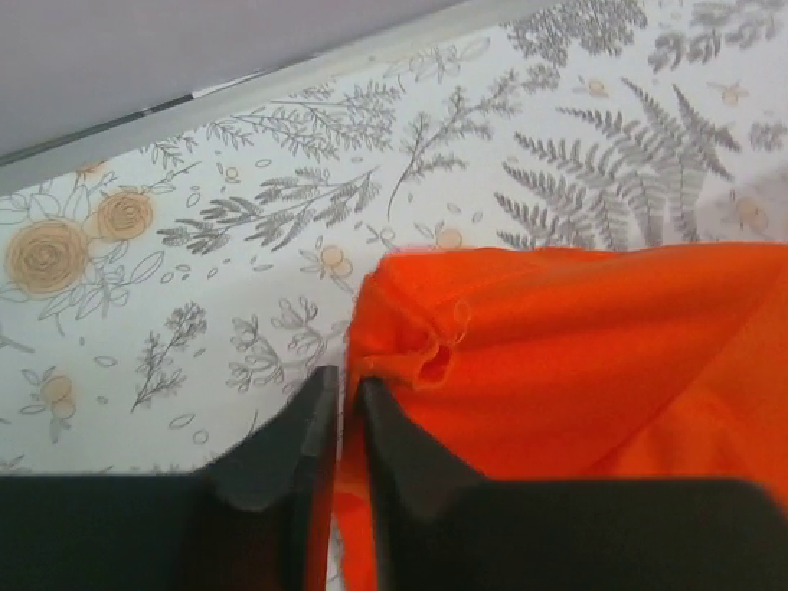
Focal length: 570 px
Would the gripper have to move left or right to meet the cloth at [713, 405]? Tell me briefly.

Right, I think.

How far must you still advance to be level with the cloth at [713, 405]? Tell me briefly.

42 millimetres more.

